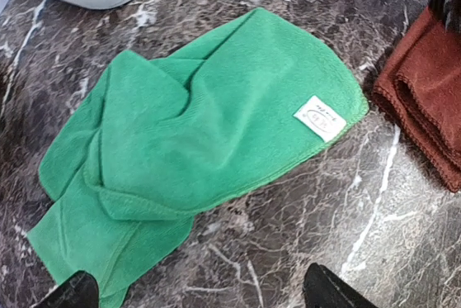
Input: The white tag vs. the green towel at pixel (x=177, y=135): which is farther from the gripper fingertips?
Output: The white tag
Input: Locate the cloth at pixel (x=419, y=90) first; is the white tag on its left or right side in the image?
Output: Left
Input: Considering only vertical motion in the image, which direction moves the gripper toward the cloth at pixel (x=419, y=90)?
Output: Up
